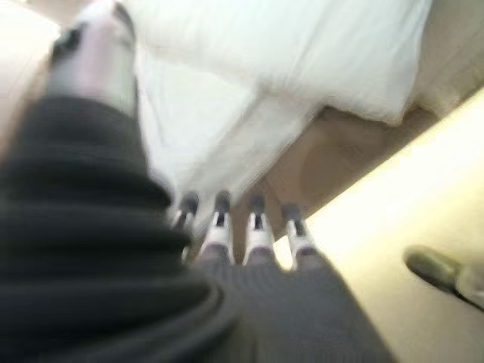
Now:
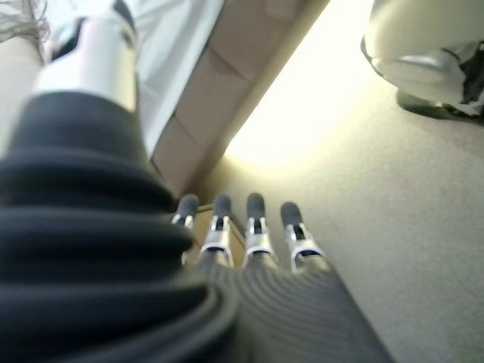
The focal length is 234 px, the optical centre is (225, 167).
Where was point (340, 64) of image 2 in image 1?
[389, 228]
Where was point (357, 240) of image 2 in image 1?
out of view
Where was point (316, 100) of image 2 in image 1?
[361, 253]
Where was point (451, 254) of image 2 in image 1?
out of view
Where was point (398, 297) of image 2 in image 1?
out of view
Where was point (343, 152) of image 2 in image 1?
[387, 321]
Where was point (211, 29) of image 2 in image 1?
[268, 173]
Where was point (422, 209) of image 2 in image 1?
out of view
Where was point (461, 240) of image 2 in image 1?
out of view
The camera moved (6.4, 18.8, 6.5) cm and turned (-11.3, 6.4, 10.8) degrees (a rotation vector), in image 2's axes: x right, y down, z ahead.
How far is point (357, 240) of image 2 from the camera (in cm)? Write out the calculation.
Match in image 1: out of view, so can't triangulate
Depth: about 52.5 cm
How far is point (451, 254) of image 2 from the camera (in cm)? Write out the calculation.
Match in image 1: out of view, so can't triangulate
Depth: about 43.2 cm
